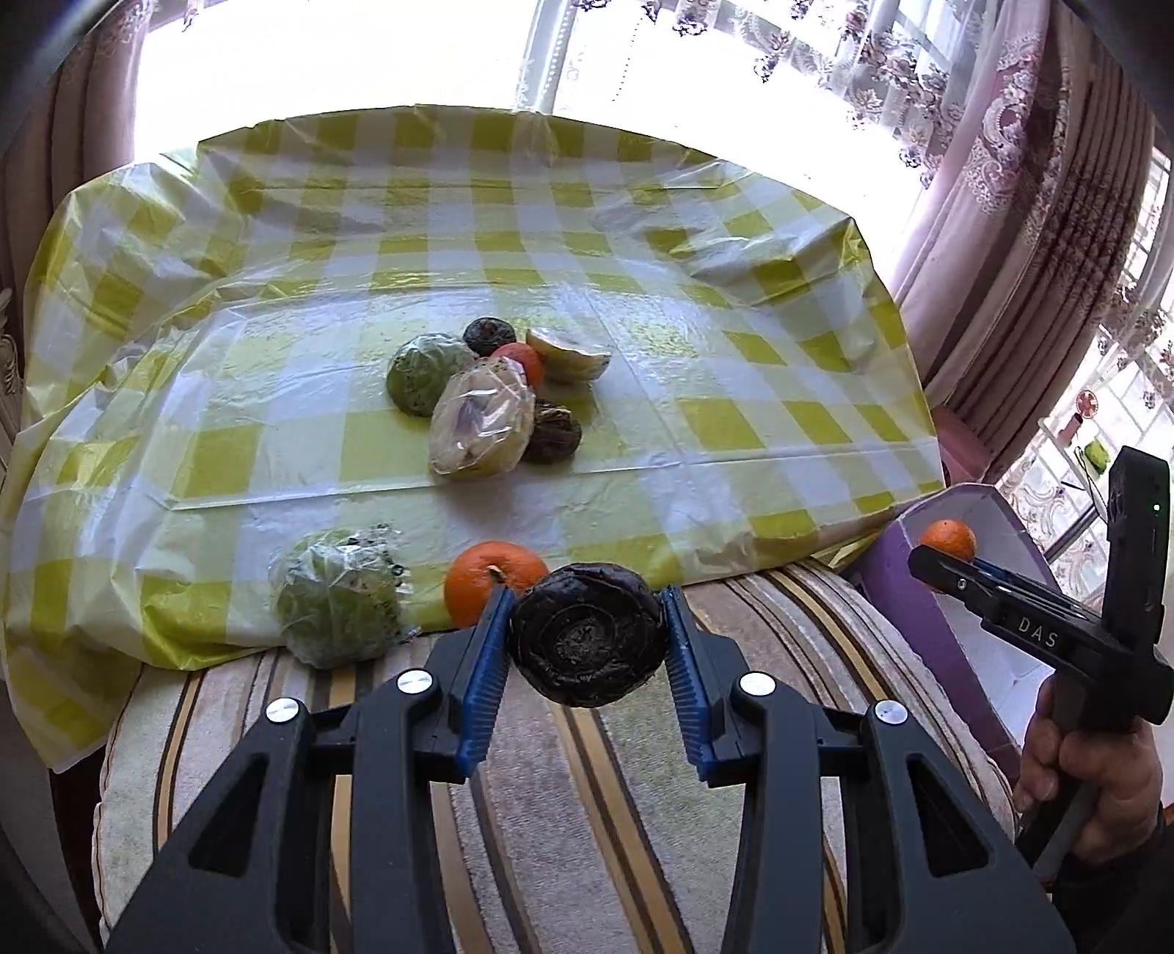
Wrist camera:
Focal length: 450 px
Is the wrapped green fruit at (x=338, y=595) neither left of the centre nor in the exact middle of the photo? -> no
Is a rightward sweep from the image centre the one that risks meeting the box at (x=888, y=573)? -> yes
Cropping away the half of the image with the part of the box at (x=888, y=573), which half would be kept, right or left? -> left
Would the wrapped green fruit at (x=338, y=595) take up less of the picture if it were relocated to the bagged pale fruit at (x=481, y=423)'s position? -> yes
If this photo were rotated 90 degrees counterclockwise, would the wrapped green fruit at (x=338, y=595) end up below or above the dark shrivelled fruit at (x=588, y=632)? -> below
